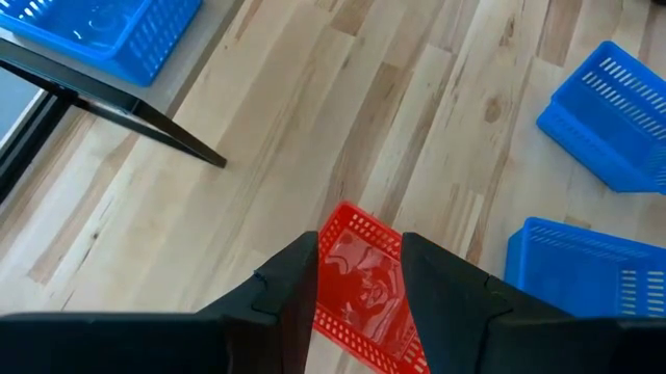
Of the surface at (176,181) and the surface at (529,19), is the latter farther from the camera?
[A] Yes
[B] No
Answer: [A]
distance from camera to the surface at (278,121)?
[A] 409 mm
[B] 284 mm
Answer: [A]
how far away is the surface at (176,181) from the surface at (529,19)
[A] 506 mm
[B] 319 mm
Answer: [A]
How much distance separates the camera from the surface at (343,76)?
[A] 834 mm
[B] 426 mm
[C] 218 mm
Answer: [B]
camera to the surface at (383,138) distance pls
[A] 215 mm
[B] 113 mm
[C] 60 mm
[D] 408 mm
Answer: [D]
